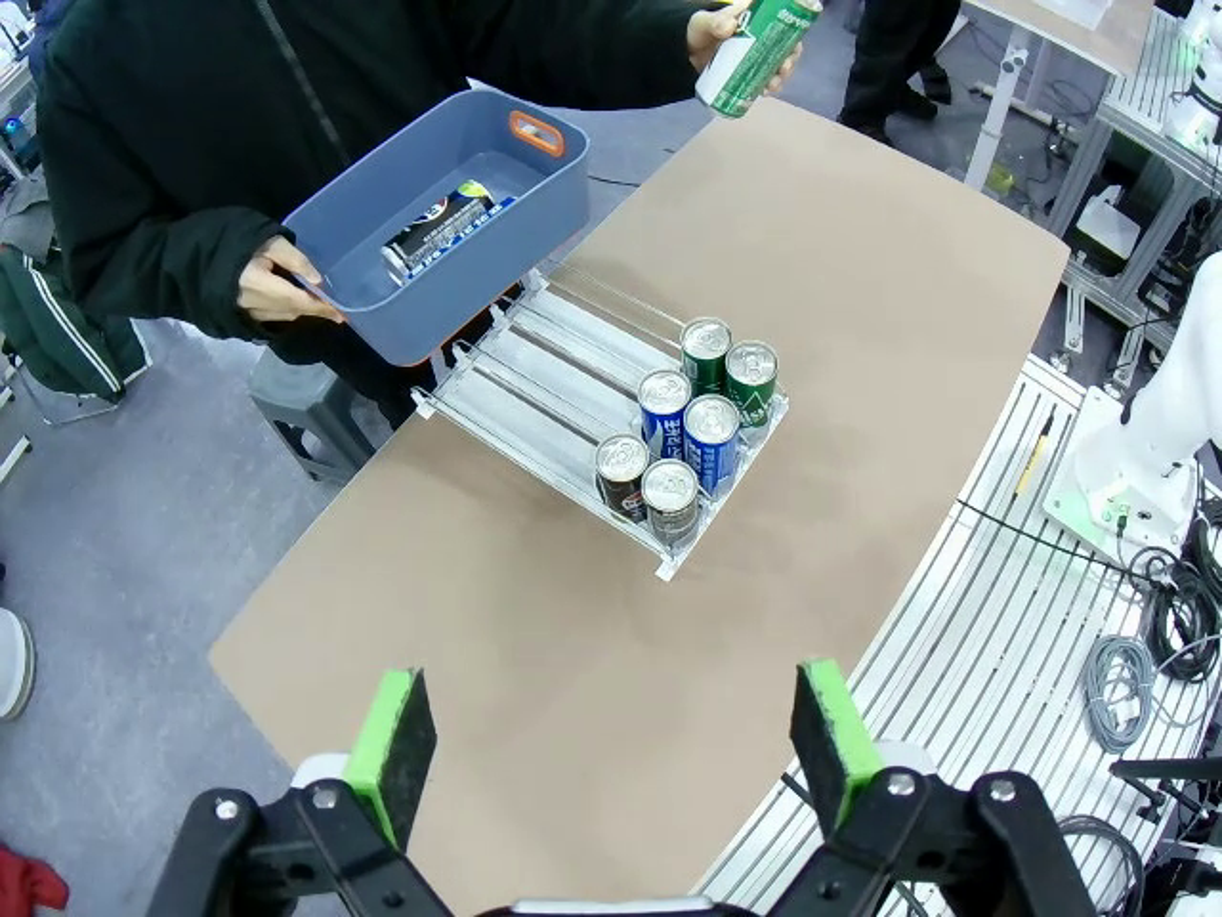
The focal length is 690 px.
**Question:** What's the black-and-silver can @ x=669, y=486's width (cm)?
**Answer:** 4.7 cm.

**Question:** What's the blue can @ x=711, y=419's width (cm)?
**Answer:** 4.6 cm.

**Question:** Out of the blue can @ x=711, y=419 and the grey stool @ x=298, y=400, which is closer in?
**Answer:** The blue can.

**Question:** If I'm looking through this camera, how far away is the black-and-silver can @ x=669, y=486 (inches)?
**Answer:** 24.5 in.

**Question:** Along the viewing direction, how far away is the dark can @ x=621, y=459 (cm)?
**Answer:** 64.1 cm.

